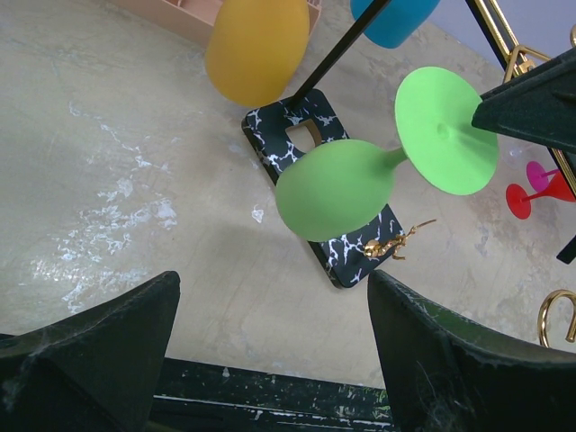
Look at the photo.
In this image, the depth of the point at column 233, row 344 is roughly 39.0 centimetres.
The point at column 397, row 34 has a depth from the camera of 39.7 centimetres.
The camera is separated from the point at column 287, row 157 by 45.9 centimetres.
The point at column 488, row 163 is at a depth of 19.9 centimetres.
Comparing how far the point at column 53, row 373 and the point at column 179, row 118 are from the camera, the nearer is the point at column 53, row 373.
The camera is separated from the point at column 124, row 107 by 40.1 centimetres.
